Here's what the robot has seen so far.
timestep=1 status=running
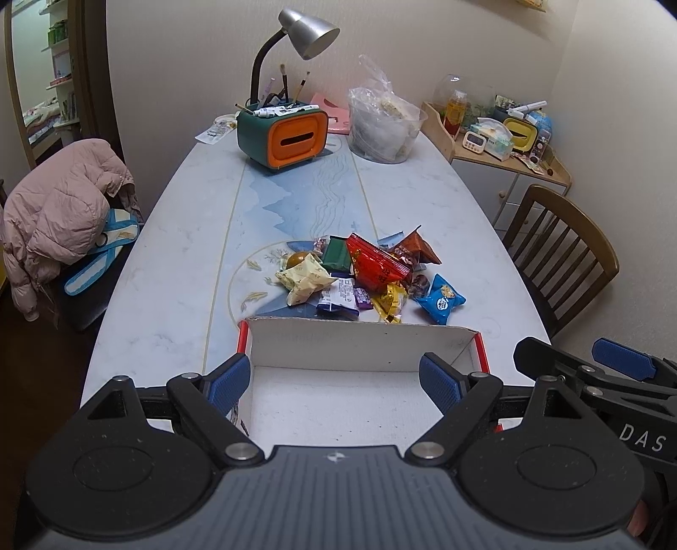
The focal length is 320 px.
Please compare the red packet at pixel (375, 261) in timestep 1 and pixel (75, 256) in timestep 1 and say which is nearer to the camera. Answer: red packet at pixel (375, 261) in timestep 1
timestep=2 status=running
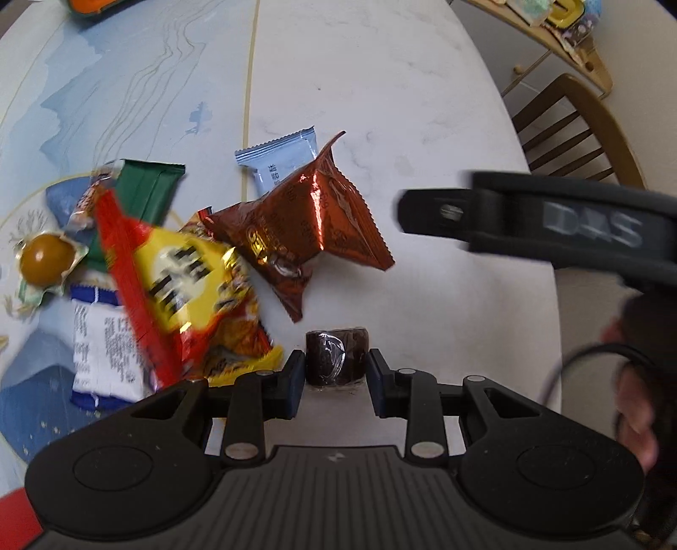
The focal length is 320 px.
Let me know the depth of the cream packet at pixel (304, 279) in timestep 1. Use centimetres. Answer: 47.0
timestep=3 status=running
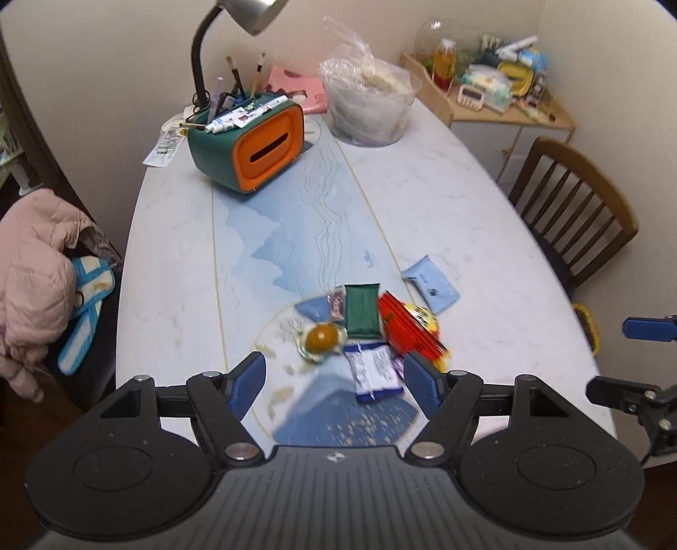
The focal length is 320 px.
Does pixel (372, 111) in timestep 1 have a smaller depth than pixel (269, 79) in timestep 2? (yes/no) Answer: no
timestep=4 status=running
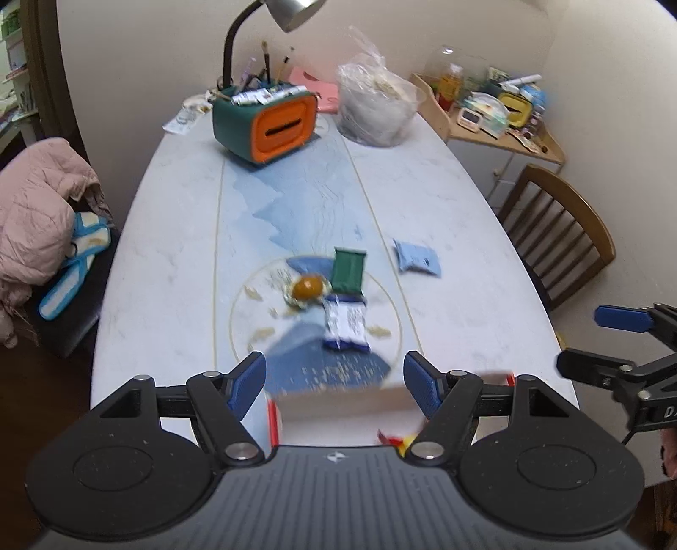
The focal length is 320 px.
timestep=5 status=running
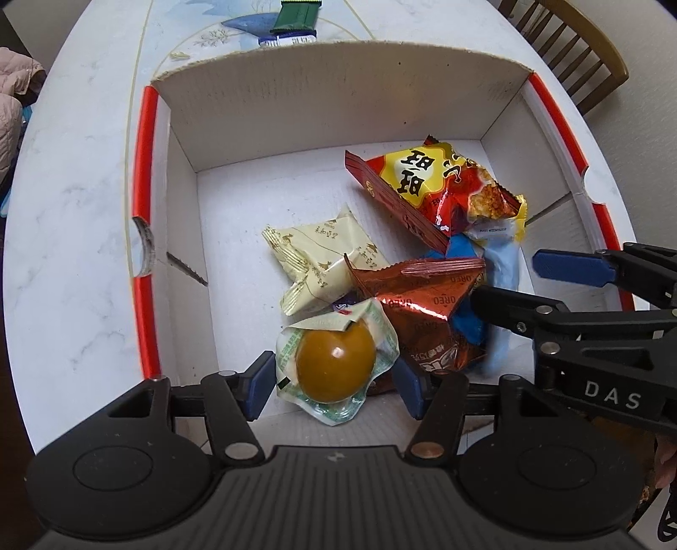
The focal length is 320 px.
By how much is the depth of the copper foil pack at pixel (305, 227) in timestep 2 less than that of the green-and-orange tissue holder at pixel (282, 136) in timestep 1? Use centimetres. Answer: 51.8
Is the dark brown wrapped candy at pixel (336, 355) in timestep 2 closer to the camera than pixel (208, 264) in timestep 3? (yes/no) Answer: yes
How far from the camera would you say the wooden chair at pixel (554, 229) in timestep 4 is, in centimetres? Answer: 95.1
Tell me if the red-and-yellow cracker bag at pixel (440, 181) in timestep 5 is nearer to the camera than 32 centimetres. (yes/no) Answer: yes
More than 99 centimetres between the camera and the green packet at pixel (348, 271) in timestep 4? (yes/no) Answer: no
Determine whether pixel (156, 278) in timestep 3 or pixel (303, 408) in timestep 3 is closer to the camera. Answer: pixel (303, 408) in timestep 3
